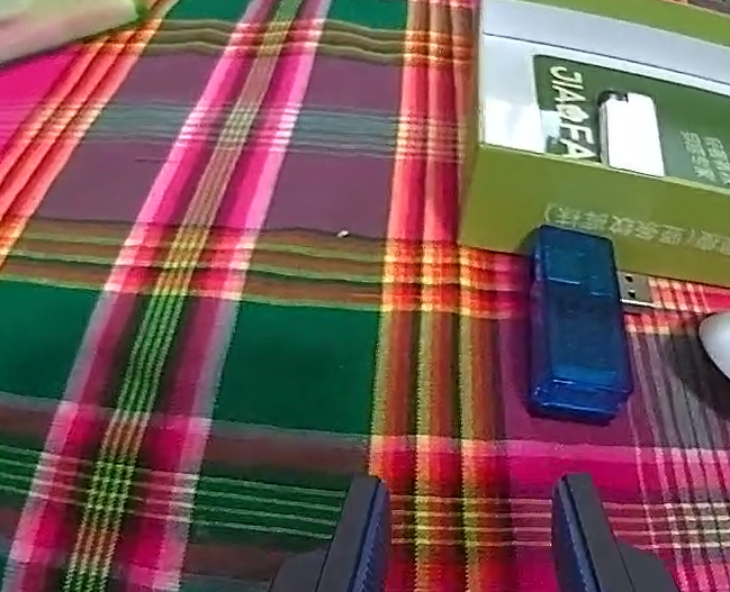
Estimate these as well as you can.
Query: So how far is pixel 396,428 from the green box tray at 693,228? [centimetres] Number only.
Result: 9.9
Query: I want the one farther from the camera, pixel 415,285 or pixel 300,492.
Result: pixel 415,285
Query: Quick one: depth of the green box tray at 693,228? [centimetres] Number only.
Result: 17.6
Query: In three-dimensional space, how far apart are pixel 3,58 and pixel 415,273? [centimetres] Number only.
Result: 20.9
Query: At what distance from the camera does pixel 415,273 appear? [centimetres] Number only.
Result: 18.7
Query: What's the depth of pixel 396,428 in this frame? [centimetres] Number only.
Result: 15.5
